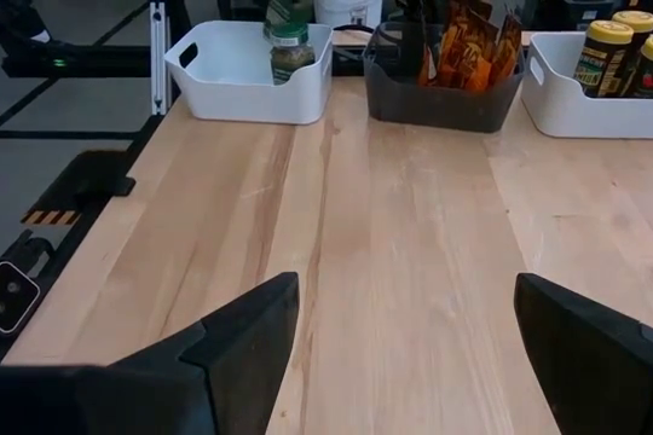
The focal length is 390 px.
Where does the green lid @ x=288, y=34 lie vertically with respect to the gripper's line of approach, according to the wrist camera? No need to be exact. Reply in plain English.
Should be 10 cm up.
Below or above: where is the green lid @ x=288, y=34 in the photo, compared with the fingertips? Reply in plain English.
The green lid @ x=288, y=34 appears above the fingertips in the photo.
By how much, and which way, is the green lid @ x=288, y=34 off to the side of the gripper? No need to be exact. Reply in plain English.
11 cm left, more or less.
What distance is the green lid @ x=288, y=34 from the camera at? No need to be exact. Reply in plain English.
About 46 cm from the camera.
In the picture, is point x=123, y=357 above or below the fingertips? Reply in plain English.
In the picture, point x=123, y=357 is below the fingertips.
